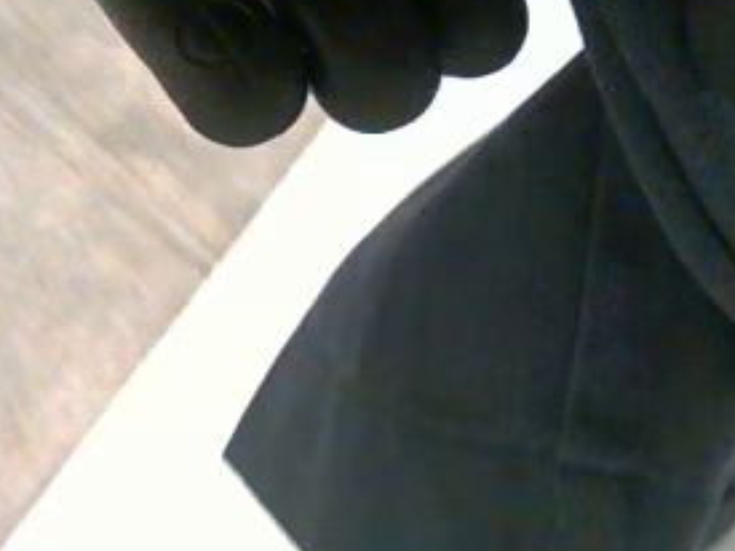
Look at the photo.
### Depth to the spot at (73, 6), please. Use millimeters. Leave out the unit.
681

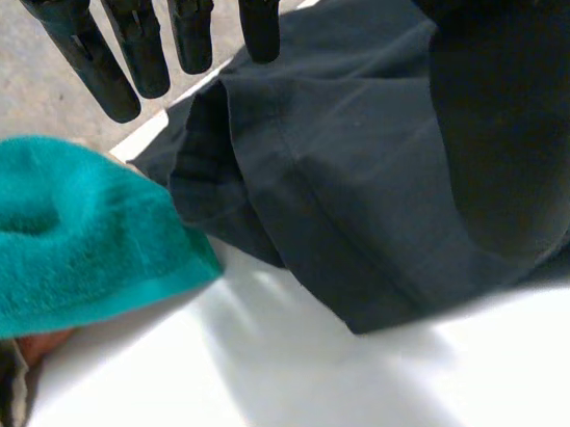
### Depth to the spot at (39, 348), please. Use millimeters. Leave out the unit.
283

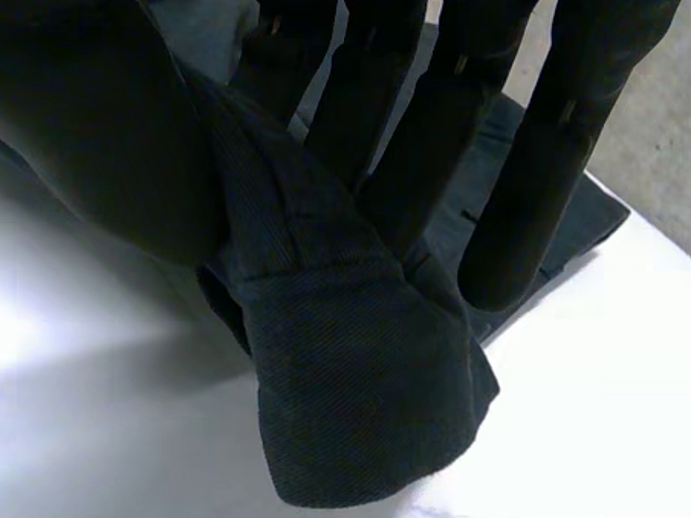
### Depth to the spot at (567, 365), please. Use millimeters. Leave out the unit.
284

